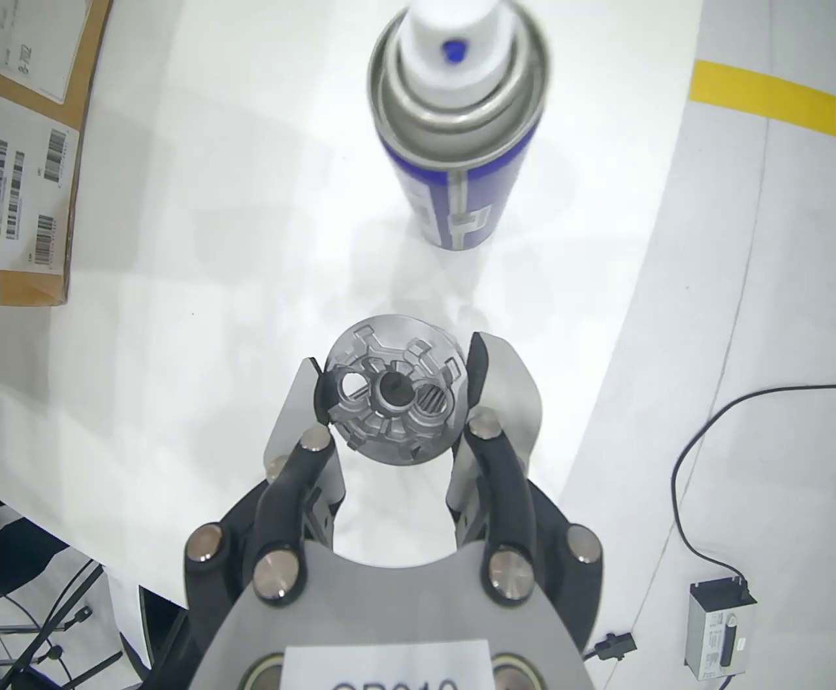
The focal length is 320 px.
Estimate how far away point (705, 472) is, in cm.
66.1
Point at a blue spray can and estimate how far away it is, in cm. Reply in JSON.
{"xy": [457, 129], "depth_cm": 6.8}
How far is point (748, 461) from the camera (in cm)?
65.1
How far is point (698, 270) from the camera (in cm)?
61.3
